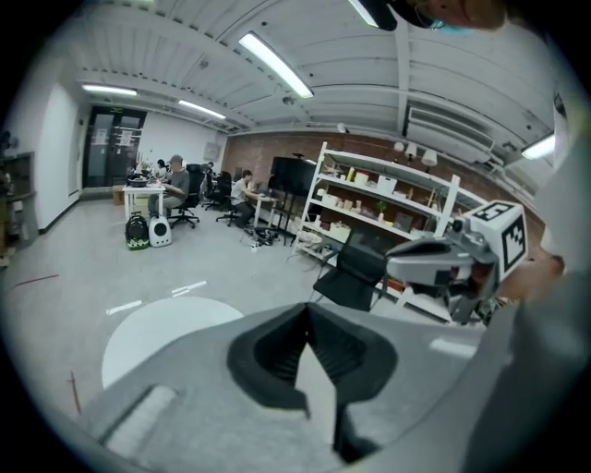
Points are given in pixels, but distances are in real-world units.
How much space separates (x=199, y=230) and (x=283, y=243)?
1.576 metres

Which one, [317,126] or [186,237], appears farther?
[317,126]

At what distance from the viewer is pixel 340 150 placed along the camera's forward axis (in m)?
2.508

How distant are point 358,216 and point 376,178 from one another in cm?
86.0

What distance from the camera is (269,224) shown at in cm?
342.3

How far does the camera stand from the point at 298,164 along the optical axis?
8.410 ft

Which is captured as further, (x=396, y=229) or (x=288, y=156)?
(x=288, y=156)

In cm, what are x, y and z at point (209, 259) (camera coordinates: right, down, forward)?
(-116.8, 31.3, 158.1)

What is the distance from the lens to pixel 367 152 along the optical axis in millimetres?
2248

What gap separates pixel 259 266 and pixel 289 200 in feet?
6.001

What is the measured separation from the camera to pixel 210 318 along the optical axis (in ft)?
1.209

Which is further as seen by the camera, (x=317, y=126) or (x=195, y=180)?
(x=317, y=126)

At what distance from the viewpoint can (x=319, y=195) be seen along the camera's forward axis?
2.281 m

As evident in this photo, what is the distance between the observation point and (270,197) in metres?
3.232

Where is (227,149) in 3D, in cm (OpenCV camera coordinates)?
(-272.4, -319.7, 437.6)

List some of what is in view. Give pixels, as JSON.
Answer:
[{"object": "table", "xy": [152, 332]}]

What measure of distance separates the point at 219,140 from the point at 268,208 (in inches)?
134.89

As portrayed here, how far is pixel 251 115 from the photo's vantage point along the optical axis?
3.084 metres
